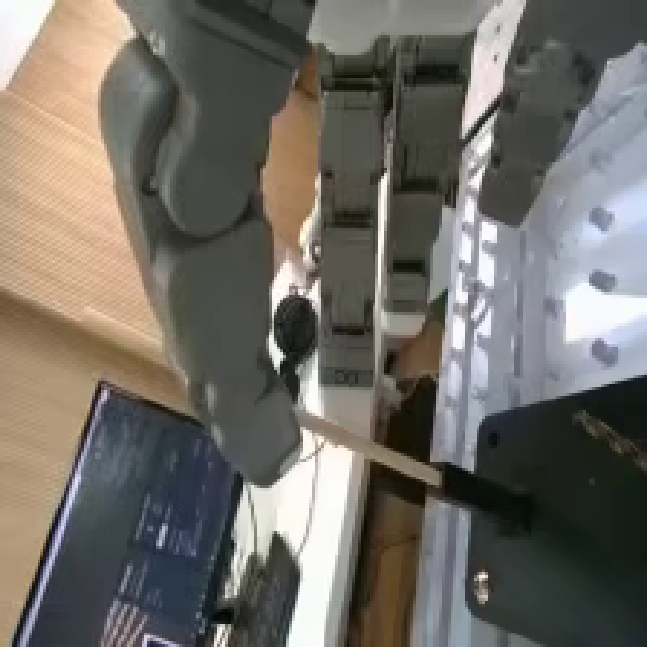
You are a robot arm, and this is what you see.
Prompt: Where in the image can you see a black plate?
Response: <573, 527>

